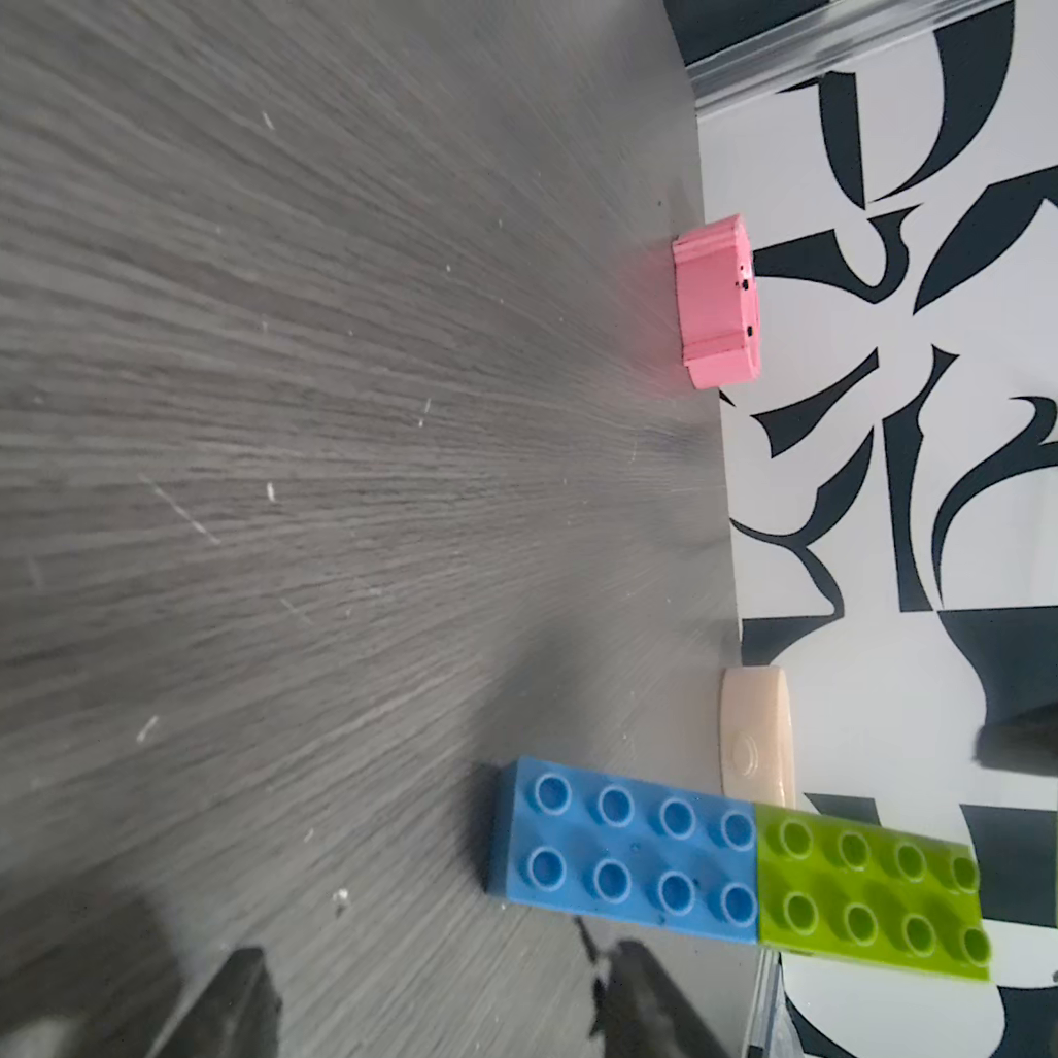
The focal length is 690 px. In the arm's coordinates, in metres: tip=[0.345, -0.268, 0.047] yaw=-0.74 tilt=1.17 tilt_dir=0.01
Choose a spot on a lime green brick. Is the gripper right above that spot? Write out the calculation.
Lime green brick: pixel (864, 894)
Going straight down, the gripper lands at: (266, 955)
Offset right in the picture ≈ 0.107 m
Offset up in the picture ≈ -0.001 m
Picture right, in the arm's axes = (cos(yaw), sin(yaw)) = (cos(-0.74), sin(-0.74)) = (0.738, -0.674)
Picture up, in the arm's axes = (-sin(yaw), cos(yaw)) = (0.674, 0.738)
Move = offset right × picture right + offset up × picture up = 0.107 × (0.738, -0.674) + (-0.001) × (0.674, 0.738) = (0.078, -0.073) m
Target = tip + move = (0.345, -0.268) + (0.078, -0.073) = (0.423, -0.341) m
Length of the move = √(0.078² + (-0.073)²) = 0.107 m
Lined up (within 0.02 m)? 0.107 ≥ 0.02, so no
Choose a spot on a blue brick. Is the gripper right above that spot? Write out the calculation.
Blue brick: pixel (604, 843)
Going straight down, the gripper lands at: (266, 955)
Offset right in the picture ≈ 0.071 m
Offset up in the picture ≈ 0.010 m
Picture right, in the arm's axes = (cos(yaw), sin(yaw)) = (cos(-0.74), sin(-0.74)) = (0.738, -0.674)
Picture up, in the arm's axes = (-sin(yaw), cos(yaw)) = (0.674, 0.738)
Move = offset right × picture right + offset up × picture up = 0.071 × (0.738, -0.674) + 0.010 × (0.674, 0.738) = (0.059, -0.040) m
Target = tip + move = (0.345, -0.268) + (0.059, -0.040) = (0.404, -0.308) m
Length of the move = √(0.059² + (-0.040)²) = 0.071 m
Lined up (within 0.02 m)? 0.071 ≥ 0.02, so no
